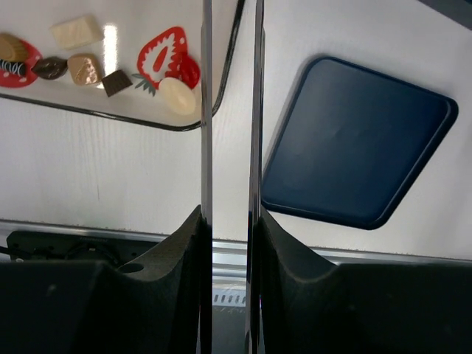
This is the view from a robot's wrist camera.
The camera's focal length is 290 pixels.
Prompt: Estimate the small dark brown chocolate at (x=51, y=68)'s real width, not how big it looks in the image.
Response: 2.0 centimeters.

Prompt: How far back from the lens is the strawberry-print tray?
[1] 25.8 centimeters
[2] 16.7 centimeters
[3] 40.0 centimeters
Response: 1

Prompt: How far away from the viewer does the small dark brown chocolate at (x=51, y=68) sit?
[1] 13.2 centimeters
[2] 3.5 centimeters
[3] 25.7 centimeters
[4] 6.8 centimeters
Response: 3

